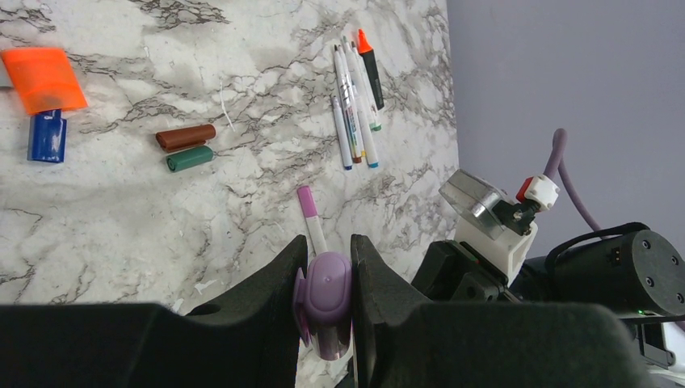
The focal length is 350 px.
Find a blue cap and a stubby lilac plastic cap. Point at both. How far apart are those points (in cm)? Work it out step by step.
Blue cap: at (48, 124), depth: about 17.9 cm
Stubby lilac plastic cap: at (321, 297), depth: about 10.0 cm
Difference in the image plane: about 16.1 cm
Depth difference = 17.9 - 10.0 = 7.9 cm
Total distance = sqrt(difference in the image plane^2 + depth difference^2) = sqrt(16.1^2 + 7.9^2) = 17.9 cm
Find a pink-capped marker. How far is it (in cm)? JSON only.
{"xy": [305, 197], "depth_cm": 34.4}
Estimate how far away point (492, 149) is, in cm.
73.4
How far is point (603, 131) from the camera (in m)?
0.618
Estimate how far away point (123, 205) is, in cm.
21.7
